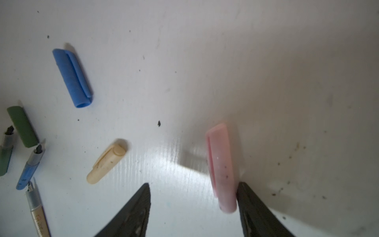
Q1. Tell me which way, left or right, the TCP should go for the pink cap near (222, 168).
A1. right

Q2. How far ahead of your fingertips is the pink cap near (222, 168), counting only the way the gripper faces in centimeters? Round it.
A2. ~1 cm

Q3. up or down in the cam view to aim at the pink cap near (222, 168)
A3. up

